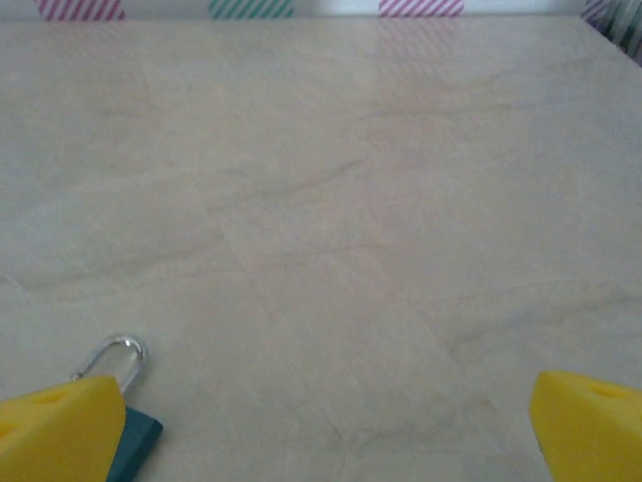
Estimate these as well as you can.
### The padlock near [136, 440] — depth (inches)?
5 in

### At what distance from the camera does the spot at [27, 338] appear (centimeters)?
17 cm

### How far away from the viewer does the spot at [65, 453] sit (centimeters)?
7 cm

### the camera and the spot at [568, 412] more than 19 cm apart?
nope

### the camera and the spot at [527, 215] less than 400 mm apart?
yep

